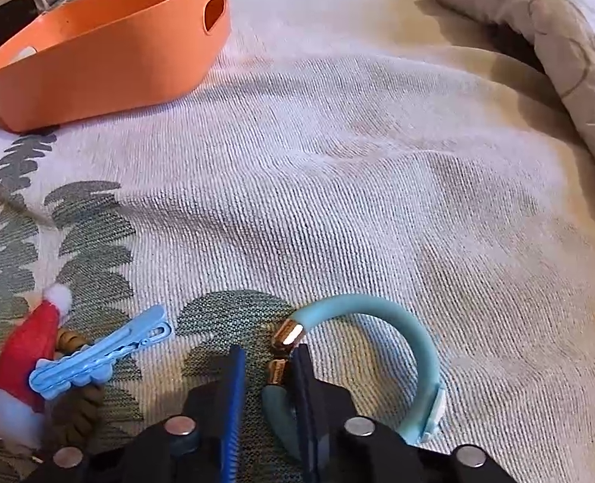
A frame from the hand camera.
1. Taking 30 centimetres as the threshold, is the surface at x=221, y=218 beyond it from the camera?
no
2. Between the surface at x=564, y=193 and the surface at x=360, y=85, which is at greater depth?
the surface at x=360, y=85
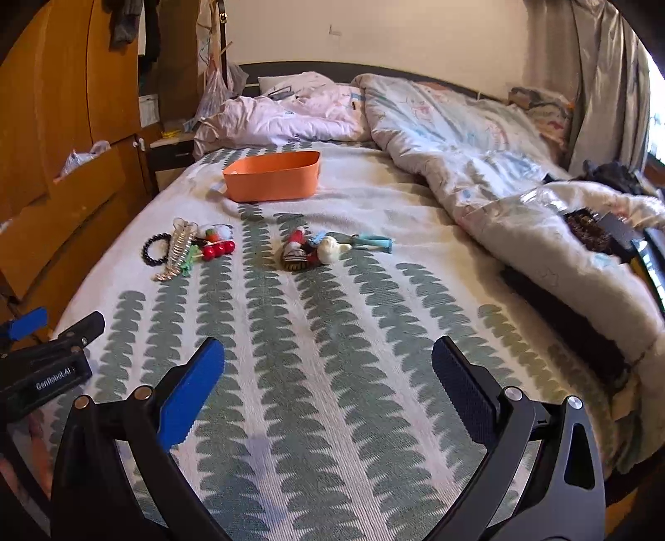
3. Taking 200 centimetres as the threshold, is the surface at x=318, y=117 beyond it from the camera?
no
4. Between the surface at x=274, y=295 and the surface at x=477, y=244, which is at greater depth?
the surface at x=477, y=244
